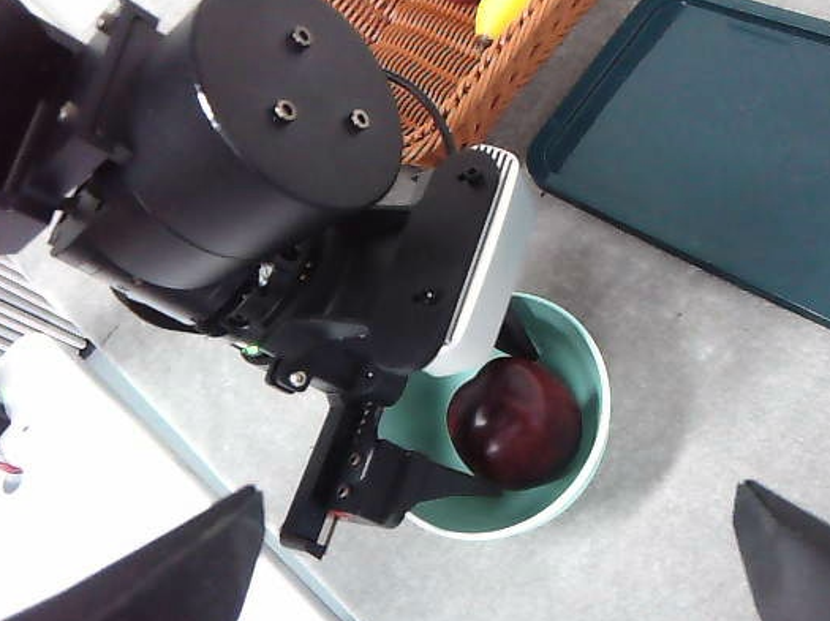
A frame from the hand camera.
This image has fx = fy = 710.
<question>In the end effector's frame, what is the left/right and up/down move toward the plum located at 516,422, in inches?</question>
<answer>0.3 right and 3.1 down</answer>
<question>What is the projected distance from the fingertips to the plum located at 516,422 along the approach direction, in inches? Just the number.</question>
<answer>7.0</answer>
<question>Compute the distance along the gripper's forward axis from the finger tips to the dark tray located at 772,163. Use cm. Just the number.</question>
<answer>28.9</answer>
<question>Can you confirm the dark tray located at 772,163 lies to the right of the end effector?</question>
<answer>yes</answer>
